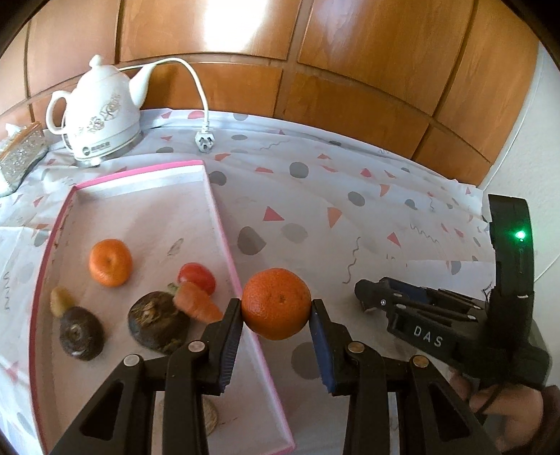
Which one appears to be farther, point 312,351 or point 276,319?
point 312,351

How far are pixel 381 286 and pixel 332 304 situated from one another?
5.1 cm

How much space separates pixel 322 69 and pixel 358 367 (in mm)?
489

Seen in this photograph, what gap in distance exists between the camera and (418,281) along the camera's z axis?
0.24 m

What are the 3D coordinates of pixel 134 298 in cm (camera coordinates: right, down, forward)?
(-12.1, 5.7, 14.7)

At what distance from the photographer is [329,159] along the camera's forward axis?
0.40 meters

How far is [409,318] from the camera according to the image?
10.4 centimetres

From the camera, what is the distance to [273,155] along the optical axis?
0.35 meters

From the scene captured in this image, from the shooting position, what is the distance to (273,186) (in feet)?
0.95

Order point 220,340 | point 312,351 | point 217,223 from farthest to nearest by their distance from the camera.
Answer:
point 217,223
point 312,351
point 220,340

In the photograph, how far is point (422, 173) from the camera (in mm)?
493

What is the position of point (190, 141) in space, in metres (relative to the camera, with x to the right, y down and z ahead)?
(-0.157, -0.157, 0.351)

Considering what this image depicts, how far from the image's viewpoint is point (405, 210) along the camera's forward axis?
0.35 m

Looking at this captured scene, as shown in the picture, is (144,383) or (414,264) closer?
(144,383)

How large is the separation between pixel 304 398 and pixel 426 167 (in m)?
0.65

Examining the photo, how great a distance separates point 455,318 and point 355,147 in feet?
1.48

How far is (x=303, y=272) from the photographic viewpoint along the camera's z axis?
20.9 cm

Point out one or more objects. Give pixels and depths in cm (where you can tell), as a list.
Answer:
- pink-rimmed tray (181,217): 21.9 cm
- orange (276,308): 10.2 cm
- white kettle (99,119)
